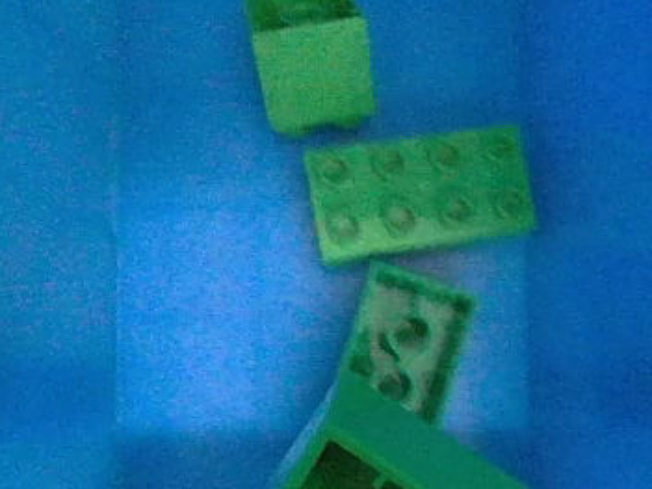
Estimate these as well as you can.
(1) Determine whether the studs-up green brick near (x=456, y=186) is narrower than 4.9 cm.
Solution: Yep
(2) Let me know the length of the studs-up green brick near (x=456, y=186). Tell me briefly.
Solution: Maybe 6.3 cm.
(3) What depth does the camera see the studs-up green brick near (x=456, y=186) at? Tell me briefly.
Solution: 20.9 cm.
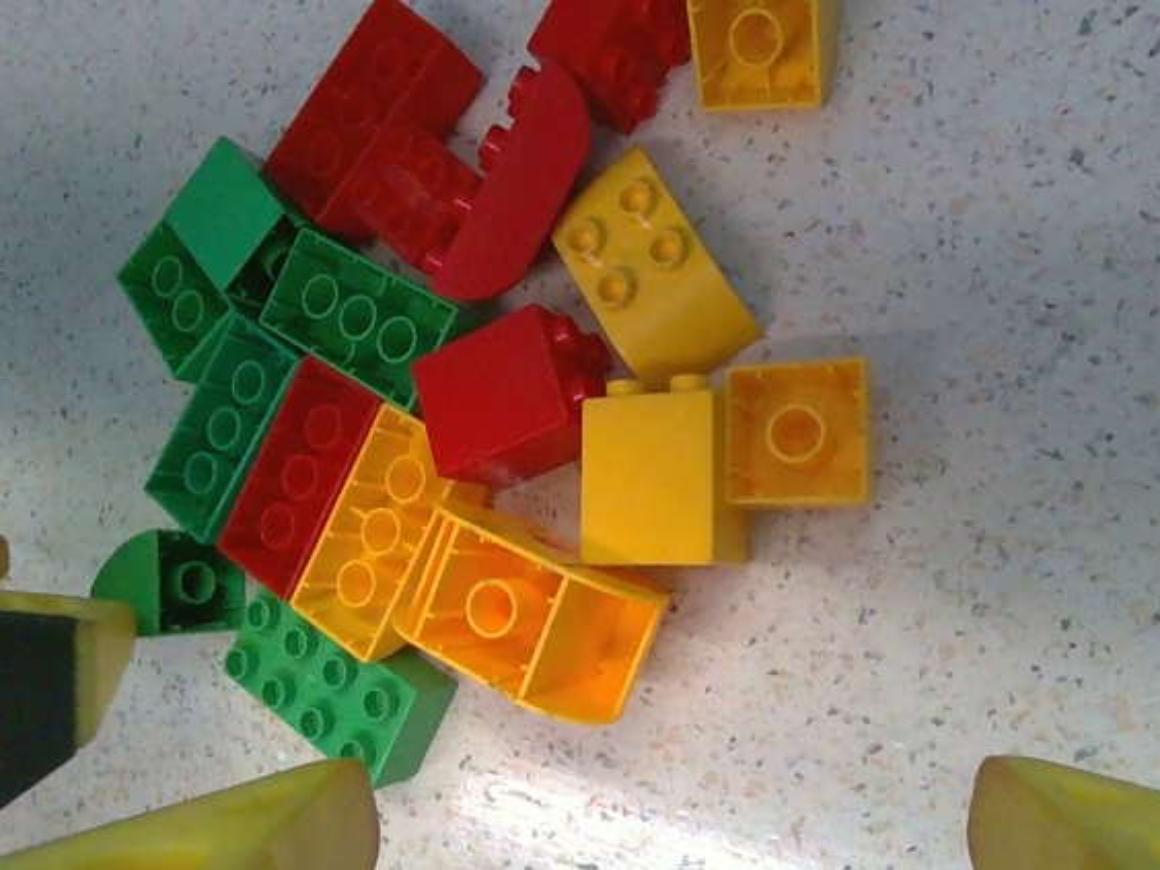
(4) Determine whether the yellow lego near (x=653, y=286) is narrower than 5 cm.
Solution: Yep
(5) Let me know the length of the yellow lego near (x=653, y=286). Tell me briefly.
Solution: Maybe 5.6 cm.
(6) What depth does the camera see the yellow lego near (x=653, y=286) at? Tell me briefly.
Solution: 19.5 cm.
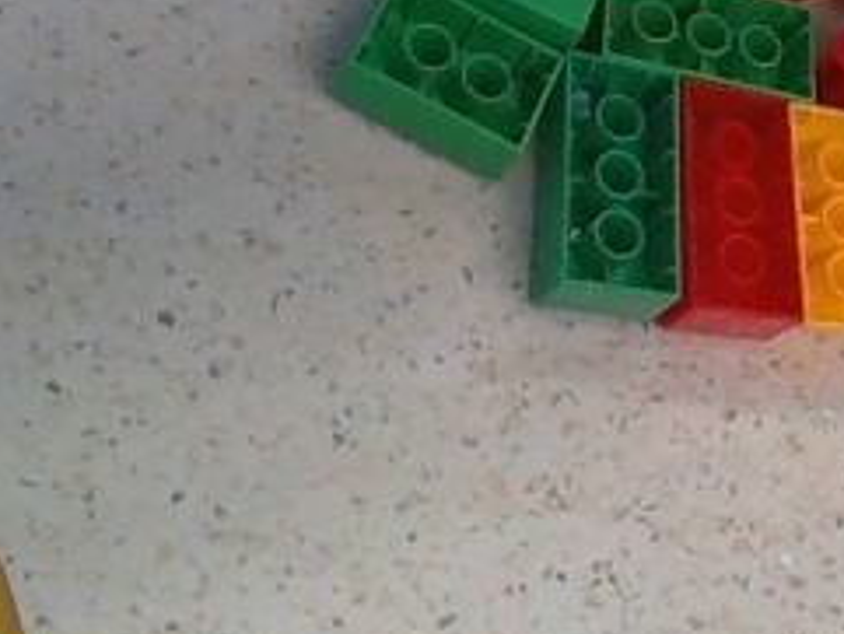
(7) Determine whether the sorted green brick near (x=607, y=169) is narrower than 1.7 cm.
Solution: Nope
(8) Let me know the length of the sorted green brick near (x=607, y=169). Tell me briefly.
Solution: Maybe 6.7 cm.
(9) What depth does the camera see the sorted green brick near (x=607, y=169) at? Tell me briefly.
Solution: 34.9 cm.
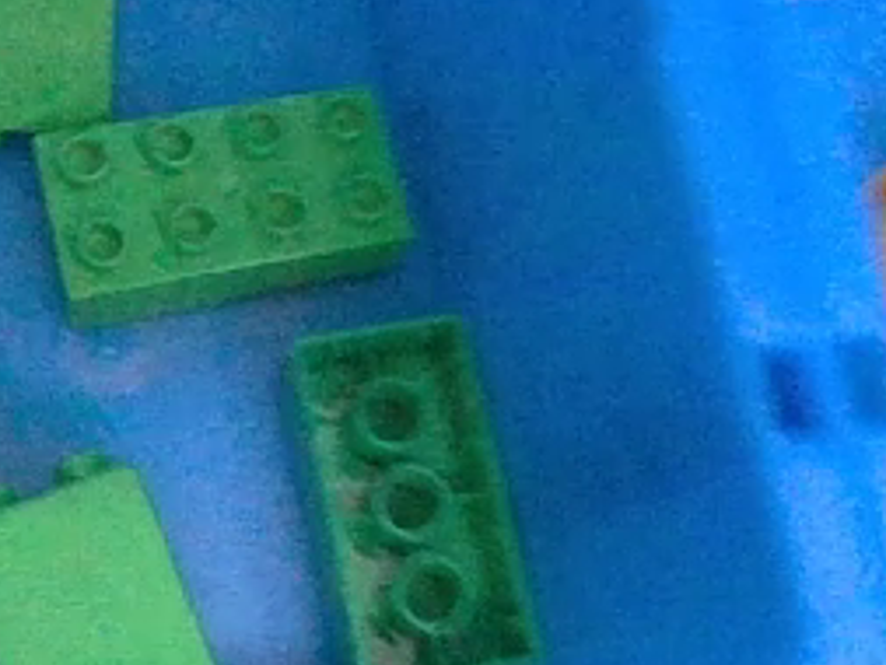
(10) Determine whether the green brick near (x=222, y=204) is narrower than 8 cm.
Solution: Yep
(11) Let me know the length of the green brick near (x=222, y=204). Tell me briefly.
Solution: Maybe 6.3 cm.
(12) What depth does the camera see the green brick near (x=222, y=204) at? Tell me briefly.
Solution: 24.4 cm.
